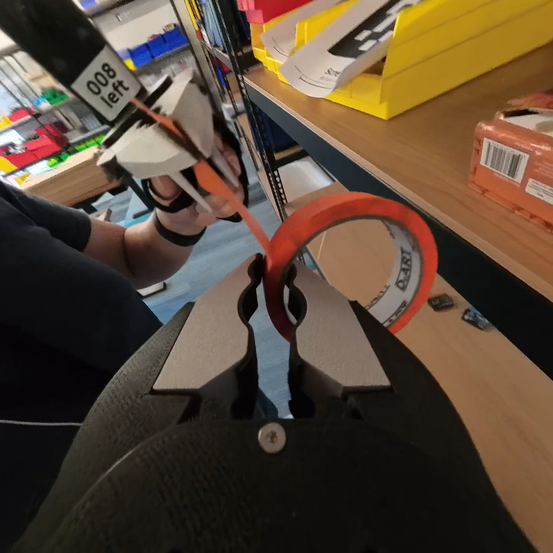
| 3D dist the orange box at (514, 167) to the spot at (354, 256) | 70 cm. |
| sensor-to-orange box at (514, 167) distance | 15 cm. |
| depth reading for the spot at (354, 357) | 7 cm. |
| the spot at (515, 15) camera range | 28 cm. |
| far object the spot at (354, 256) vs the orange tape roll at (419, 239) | The spot at (354, 256). |
